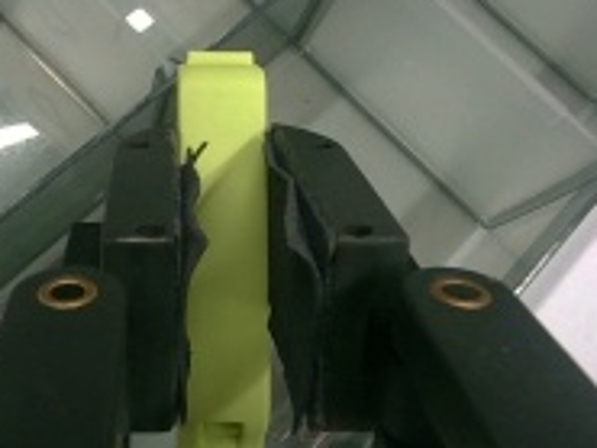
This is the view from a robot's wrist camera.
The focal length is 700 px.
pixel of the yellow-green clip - (224, 298)
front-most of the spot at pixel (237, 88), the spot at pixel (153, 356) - The spot at pixel (153, 356)
